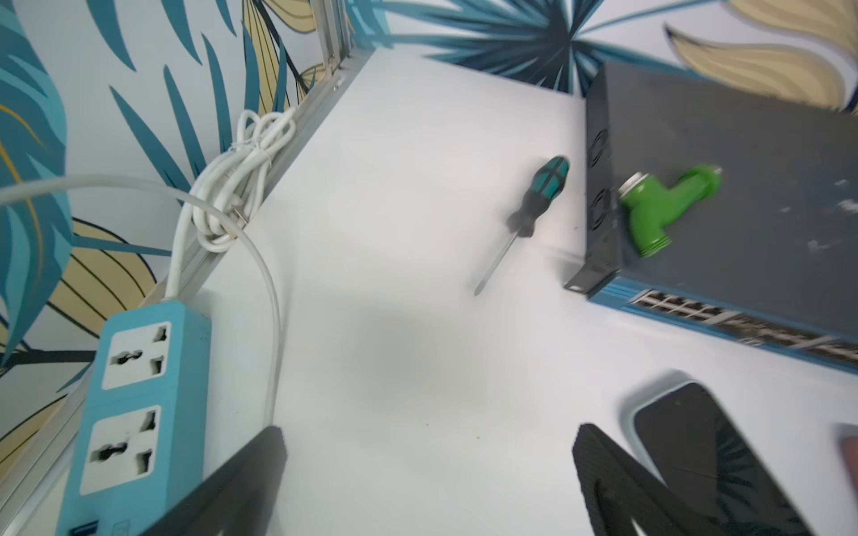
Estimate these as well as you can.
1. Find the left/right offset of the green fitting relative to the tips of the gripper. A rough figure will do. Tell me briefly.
17 centimetres right or so.
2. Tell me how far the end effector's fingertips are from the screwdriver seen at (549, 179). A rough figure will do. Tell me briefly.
About 25 centimetres from the screwdriver.
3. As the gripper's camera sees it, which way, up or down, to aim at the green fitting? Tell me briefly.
Up.
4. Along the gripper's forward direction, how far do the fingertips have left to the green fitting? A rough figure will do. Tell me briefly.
Looks like 16 centimetres.
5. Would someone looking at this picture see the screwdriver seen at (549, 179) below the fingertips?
No.
